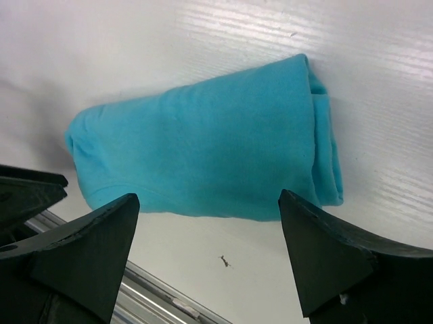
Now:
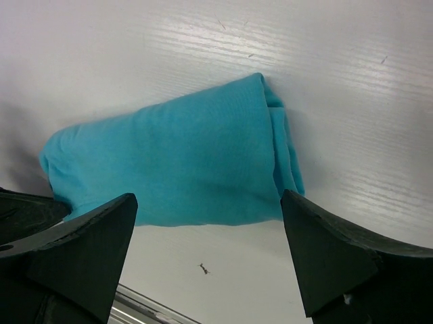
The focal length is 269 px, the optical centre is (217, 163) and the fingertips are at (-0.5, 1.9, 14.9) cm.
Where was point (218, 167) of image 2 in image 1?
[249, 158]
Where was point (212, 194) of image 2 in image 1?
[240, 186]
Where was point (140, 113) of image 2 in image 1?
[167, 94]
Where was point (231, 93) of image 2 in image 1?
[269, 76]
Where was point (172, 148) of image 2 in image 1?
[200, 134]
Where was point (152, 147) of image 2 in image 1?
[178, 131]
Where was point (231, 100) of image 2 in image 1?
[270, 84]
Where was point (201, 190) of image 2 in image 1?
[228, 181]
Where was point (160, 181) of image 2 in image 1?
[185, 168]
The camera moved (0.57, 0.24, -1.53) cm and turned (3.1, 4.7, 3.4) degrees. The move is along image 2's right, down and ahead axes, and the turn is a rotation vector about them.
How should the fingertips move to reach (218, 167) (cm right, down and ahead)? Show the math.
Same point in image 1: (249, 158)
Lens distortion: small
Without the rotation = (249, 158) rotated by (-3.1, -4.7, -3.4) degrees = (227, 171)
Parallax in x = 227 − 218 = 9 px, too small to triangulate
Depth by eye ≈ 18.4 cm
Right of the camera = (x − centre x) × depth / focal length = (218 − 217) × 18.4 / 269 = 0.1 cm
Down from the camera = (y − centre y) × depth / focal length = (167 − 163) × 18.4 / 269 = 0.3 cm
From the fingertips = (right, down, depth) − fingertips = (0.1, 0.3, 18.4) − (-0.5, 1.9, 14.9) = (0.6, -1.6, 3.5) cm
Would closing now pinch that exact spot? no
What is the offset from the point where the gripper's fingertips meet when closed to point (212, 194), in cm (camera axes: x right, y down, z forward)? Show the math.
Same point in image 1: (240, 186)
Lens distortion: small
Without the rotation = (240, 186) rotated by (-3.1, -4.7, -3.4) degrees = (220, 200)
Parallax in x = 220 − 212 = 8 px, too small to triangulate
Depth by eye ≈ 19.2 cm
Right of the camera = (x − centre x) × depth / focal length = (212 − 217) × 19.2 / 269 = -0.4 cm
Down from the camera = (y − centre y) × depth / focal length = (194 − 163) × 19.2 / 269 = 2.2 cm
From the fingertips = (right, down, depth) − fingertips = (-0.4, 2.2, 19.2) − (-0.5, 1.9, 14.9) = (0.1, 0.3, 4.3) cm
Would closing now pinch that exact spot? no
